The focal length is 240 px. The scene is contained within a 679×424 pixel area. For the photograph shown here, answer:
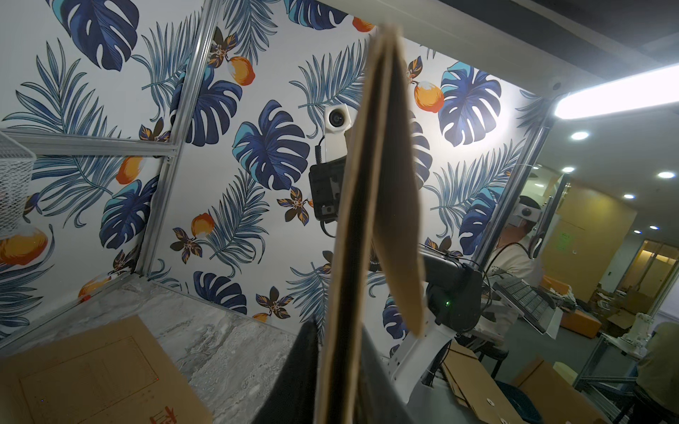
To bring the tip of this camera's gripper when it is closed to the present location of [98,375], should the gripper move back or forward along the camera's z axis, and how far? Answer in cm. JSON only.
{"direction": "forward", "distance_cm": 36.9}

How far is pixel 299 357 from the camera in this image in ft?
0.24

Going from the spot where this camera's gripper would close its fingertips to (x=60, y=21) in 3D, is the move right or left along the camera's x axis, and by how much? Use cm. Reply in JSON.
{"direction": "left", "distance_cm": 45.8}

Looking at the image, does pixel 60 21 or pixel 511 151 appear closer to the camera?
pixel 60 21

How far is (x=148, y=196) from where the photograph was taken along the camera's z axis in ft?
2.48

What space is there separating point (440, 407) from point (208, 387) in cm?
68.3

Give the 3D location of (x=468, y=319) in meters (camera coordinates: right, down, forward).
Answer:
(0.261, 0.217, 0.463)

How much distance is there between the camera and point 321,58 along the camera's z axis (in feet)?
2.34

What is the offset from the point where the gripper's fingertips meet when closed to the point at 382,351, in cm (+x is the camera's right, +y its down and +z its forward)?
(17.5, 46.2, 76.4)

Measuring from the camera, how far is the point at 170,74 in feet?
2.15

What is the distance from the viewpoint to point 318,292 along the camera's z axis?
0.82 m

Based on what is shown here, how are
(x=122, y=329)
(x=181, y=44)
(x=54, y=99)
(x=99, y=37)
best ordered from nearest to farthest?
(x=54, y=99), (x=99, y=37), (x=122, y=329), (x=181, y=44)

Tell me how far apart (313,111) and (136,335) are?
714 millimetres

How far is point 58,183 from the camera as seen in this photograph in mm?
489

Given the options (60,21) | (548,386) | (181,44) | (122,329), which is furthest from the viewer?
(548,386)

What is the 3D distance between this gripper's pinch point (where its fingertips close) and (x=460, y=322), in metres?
0.47

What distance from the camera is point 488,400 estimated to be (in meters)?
0.85

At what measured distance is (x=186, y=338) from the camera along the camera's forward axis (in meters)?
0.62

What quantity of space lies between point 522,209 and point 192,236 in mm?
1063

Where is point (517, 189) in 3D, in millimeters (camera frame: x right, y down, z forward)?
(570, -31, 737)

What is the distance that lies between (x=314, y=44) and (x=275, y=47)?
0.12 m

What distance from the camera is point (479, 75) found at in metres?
0.72

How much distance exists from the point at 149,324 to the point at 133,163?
0.40 meters

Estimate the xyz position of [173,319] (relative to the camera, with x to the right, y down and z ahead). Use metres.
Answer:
(-0.442, 0.306, 0.654)

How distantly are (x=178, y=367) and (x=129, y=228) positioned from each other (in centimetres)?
42.8

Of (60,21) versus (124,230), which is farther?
(124,230)
